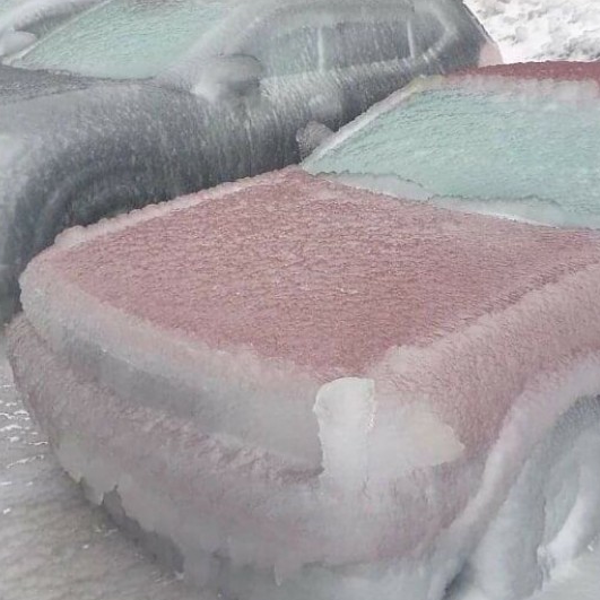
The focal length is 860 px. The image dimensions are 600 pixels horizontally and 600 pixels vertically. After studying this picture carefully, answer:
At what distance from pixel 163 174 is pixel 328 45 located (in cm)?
135

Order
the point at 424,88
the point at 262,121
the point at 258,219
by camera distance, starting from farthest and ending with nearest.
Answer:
the point at 262,121 → the point at 424,88 → the point at 258,219

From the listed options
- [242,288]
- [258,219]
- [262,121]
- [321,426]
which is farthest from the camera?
[262,121]

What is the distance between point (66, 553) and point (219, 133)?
233 cm

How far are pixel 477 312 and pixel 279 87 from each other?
2.75m

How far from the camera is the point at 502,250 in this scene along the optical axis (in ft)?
7.60

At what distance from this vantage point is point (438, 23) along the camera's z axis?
5.24 meters

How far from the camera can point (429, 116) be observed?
3.15 meters

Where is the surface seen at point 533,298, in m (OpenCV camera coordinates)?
(0.56, 0.00, 2.05)

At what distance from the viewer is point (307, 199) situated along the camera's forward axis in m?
2.80

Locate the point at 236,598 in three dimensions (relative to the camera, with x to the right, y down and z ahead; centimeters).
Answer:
(-15, 69, 201)

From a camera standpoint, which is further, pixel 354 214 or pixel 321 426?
pixel 354 214

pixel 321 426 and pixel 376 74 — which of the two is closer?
pixel 321 426

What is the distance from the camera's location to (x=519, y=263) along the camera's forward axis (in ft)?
7.27

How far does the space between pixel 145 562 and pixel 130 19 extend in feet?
10.5

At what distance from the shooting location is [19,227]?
3471 millimetres

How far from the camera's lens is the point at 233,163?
419 cm

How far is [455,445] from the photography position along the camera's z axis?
175 centimetres

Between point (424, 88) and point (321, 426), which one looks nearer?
point (321, 426)

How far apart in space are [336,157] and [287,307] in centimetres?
130

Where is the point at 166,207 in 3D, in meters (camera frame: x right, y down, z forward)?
(-0.42, -0.29, 2.73)

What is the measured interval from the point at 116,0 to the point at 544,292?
360cm

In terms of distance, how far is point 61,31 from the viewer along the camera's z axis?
4869mm
